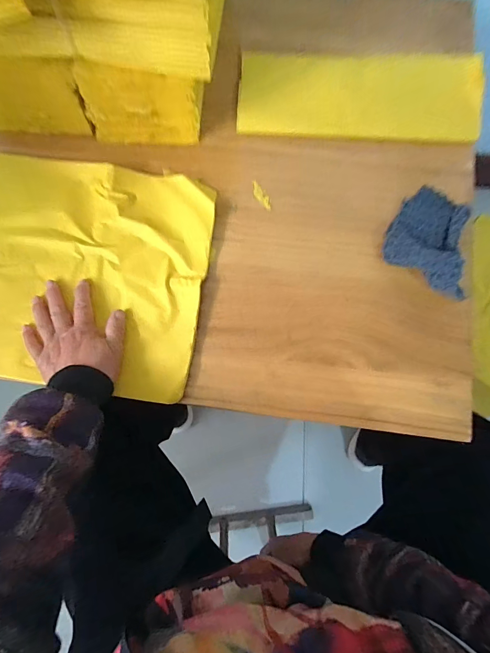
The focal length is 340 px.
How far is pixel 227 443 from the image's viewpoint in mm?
814

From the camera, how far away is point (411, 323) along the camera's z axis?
1.382ft

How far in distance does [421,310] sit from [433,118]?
10.73 inches

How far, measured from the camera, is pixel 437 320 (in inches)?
16.33

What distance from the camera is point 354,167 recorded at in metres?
0.48

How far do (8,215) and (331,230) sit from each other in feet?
1.39

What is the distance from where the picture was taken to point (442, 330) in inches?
16.22

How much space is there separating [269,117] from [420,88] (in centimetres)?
20.6

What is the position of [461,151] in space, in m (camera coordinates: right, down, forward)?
(0.292, -0.231, 0.483)

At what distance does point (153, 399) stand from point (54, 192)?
1.016 feet

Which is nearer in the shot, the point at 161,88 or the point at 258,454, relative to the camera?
the point at 161,88

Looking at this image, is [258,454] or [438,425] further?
[258,454]

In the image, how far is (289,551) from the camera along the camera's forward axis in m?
0.42

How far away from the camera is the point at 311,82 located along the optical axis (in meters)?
0.51

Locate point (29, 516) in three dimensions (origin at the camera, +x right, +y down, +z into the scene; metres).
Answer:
(-0.166, 0.148, 0.248)

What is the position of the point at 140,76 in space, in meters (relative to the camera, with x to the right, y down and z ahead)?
(-0.122, -0.287, 0.427)

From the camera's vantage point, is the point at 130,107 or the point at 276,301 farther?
the point at 130,107

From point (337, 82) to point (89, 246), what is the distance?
40.3cm

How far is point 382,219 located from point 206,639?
472 mm

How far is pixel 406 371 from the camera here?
1.332 ft

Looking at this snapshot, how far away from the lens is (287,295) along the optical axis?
1.390ft

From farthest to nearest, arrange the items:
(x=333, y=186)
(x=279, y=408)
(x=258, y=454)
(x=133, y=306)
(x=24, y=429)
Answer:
1. (x=258, y=454)
2. (x=333, y=186)
3. (x=133, y=306)
4. (x=279, y=408)
5. (x=24, y=429)

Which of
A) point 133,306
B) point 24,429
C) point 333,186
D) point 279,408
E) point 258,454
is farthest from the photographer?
point 258,454
